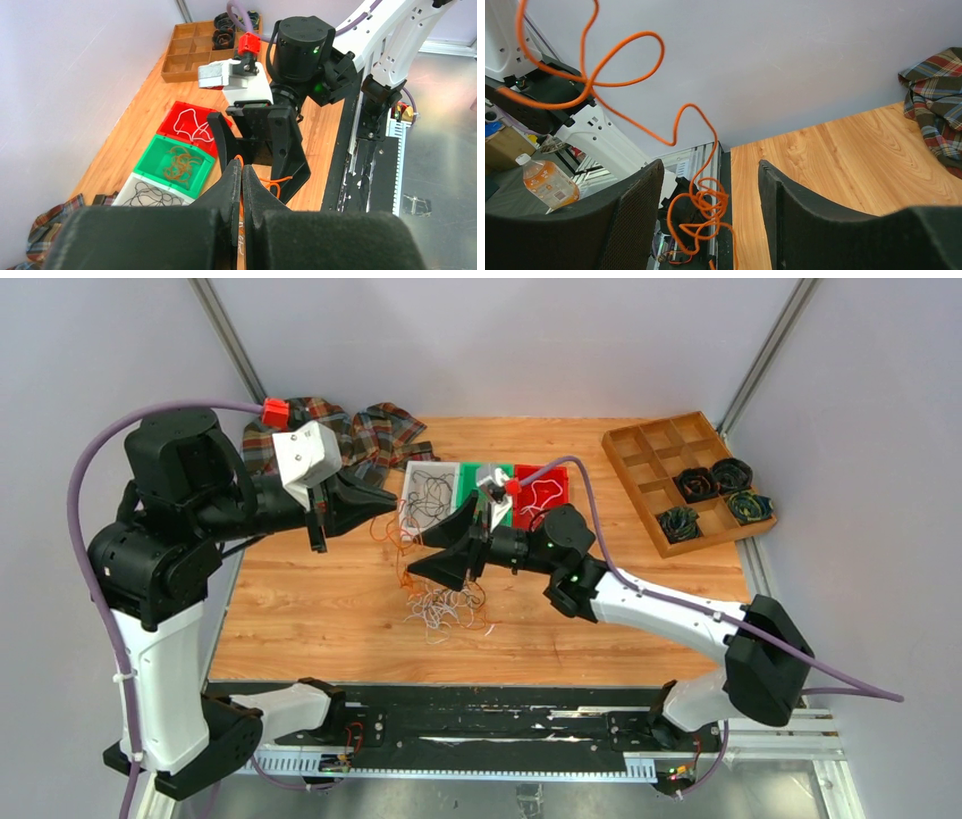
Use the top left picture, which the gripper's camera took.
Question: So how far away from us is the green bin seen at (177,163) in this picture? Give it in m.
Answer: approximately 0.706 m

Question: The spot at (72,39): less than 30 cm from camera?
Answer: no

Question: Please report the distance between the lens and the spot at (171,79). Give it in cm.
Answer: approximately 86.8 cm

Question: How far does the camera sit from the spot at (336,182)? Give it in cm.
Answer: approximately 61.4 cm

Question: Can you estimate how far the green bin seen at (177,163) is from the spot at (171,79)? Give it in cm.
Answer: approximately 33.3 cm

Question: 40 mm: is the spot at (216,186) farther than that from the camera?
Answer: yes

